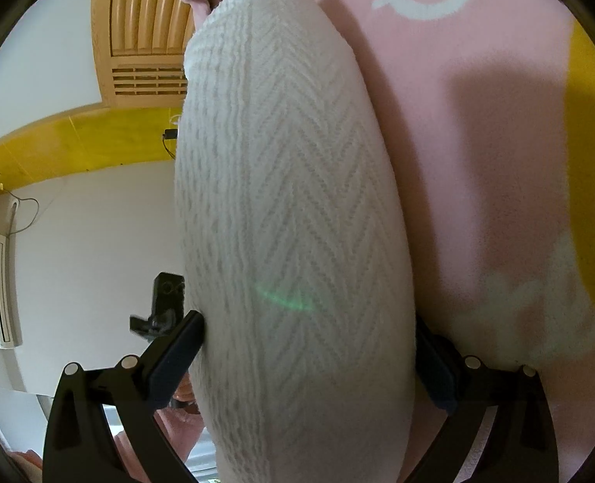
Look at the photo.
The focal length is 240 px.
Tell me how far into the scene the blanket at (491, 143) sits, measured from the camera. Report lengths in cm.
4.7cm
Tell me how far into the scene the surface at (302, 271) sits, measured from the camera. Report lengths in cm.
7.3cm
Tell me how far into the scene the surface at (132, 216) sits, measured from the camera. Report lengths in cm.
126.8cm
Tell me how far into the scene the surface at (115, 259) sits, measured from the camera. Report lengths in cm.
117.3cm
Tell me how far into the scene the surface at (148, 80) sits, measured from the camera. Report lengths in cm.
71.0cm
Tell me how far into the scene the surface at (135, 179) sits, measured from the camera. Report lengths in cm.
130.6cm
